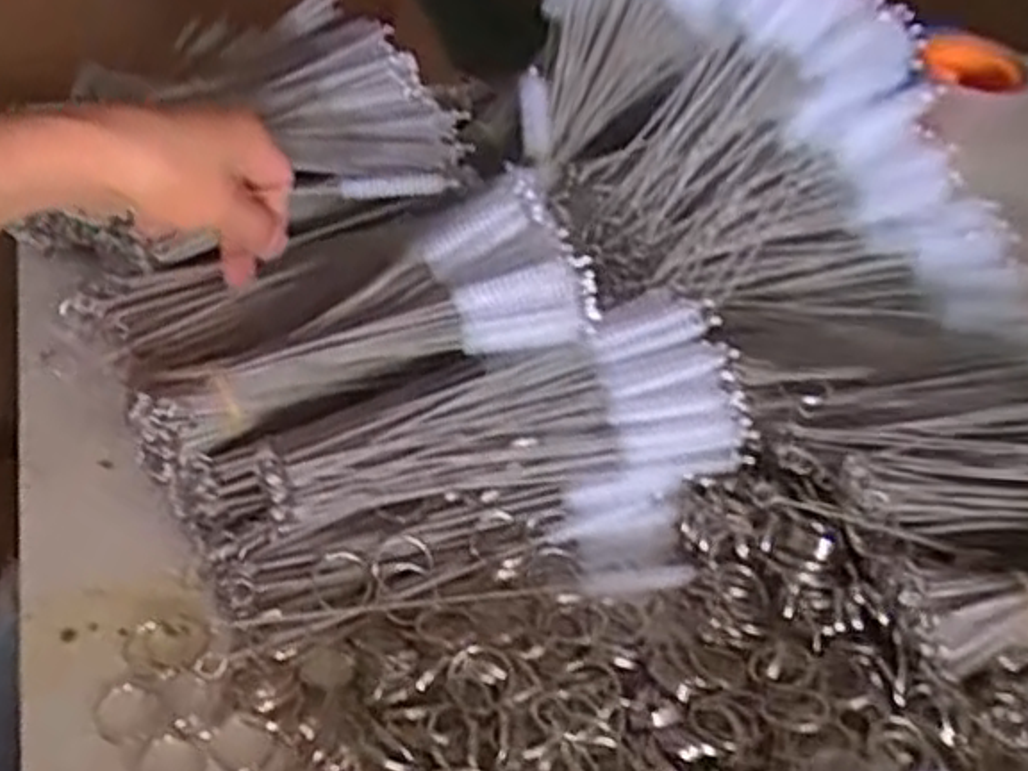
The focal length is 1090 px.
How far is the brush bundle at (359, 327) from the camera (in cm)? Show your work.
Opposite edges: (132, 403), (584, 271)
Actual size ≈ 21.3 cm
Size in the image = √((584 - 132)² + (403 - 271)²) = 471 px
Distance from the camera = focal length × actual size / size in the image = 1090 × 21.3 / 471 = 49.3 cm
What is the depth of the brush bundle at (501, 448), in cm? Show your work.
Opposite edges: (216, 599), (742, 410)
Actual size ≈ 23.6 cm
Size in the image = √((742 - 216)² + (599 - 410)²) = 559 px
Distance from the camera = focal length × actual size / size in the image = 1090 × 23.6 / 559 = 46.0 cm
